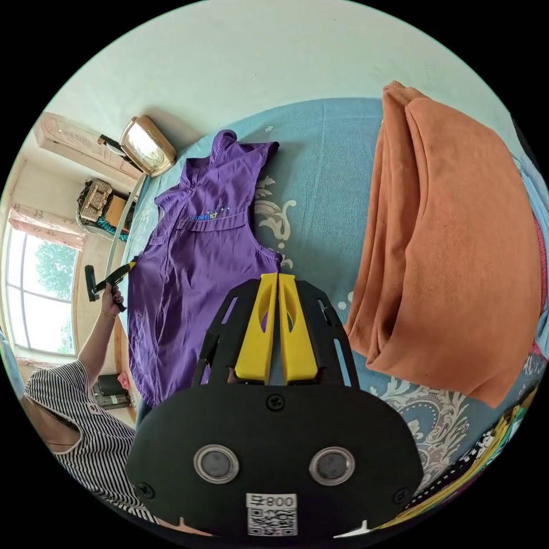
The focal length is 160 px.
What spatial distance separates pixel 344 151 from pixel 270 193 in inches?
6.68

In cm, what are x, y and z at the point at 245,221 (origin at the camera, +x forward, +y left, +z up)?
(28.9, 6.2, 11.1)

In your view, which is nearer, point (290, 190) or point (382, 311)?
point (382, 311)

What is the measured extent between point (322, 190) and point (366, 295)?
0.626 ft

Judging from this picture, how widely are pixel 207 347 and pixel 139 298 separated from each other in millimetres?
642

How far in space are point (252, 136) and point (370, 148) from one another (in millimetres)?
343

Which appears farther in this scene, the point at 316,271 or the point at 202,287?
the point at 202,287

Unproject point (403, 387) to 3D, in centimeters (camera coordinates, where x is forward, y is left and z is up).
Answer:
(14.6, -16.9, -14.4)

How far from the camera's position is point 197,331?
1.020 feet

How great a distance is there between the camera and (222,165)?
0.339 m

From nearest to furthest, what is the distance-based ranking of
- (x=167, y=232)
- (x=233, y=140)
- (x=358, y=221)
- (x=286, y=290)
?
(x=286, y=290) → (x=358, y=221) → (x=233, y=140) → (x=167, y=232)

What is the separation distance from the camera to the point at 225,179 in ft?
1.113

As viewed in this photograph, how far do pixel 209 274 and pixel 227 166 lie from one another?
0.891ft

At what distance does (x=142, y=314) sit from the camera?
1.499 ft

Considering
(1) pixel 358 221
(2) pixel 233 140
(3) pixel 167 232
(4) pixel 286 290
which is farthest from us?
(3) pixel 167 232

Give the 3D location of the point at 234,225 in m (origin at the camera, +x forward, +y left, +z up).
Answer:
(0.304, 0.087, 0.108)

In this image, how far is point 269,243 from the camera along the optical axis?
0.273m

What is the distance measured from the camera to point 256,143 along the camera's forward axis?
31.2 centimetres

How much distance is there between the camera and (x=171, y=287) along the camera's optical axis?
1.226ft

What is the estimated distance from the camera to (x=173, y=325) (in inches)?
14.08

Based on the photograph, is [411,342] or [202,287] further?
[202,287]

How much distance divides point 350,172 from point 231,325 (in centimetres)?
29.4

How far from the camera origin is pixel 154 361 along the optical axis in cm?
36.3
